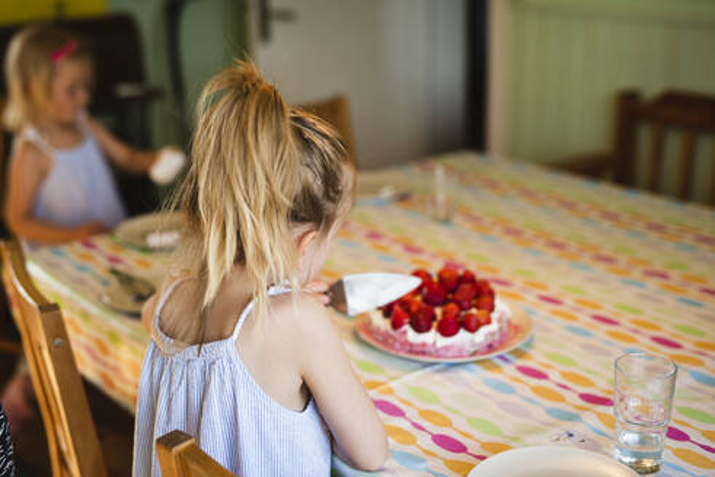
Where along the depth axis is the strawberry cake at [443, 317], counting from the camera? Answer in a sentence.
The strawberry cake at [443, 317] has a depth from the camera of 5.8ft.
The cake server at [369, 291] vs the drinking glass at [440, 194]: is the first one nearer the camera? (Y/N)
Y.
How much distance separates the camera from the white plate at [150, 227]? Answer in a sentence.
In camera coordinates, the white plate at [150, 227] has a depth of 8.1ft.
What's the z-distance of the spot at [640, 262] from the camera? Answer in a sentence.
The spot at [640, 262] appears at a camera distance of 7.0ft.
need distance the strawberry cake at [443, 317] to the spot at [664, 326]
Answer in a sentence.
The straight-line distance between the strawberry cake at [443, 317] and the spot at [664, 326] is 1.2ft.
